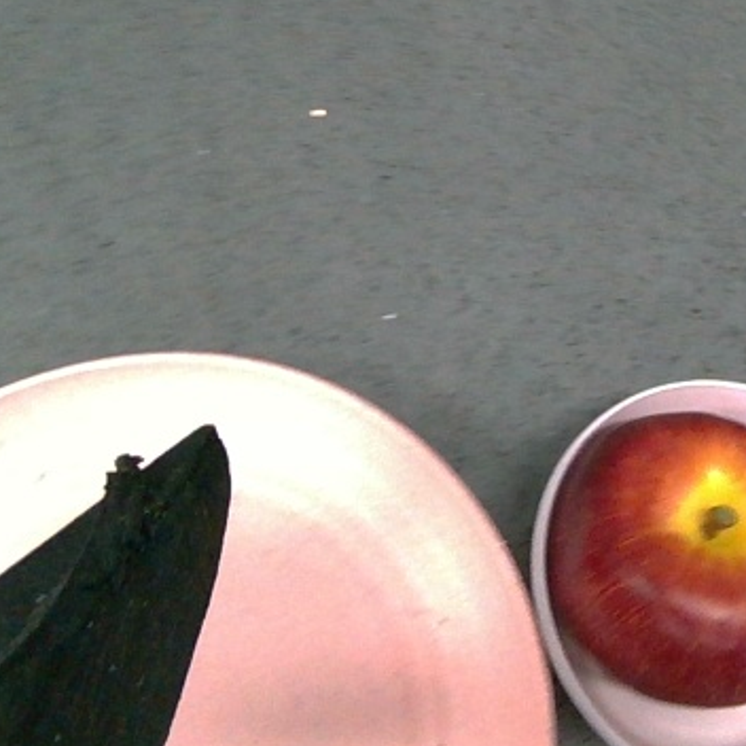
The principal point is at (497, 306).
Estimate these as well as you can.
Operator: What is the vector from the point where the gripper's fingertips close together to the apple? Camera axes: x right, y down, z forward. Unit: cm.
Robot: (4.0, 4.7, 11.8)
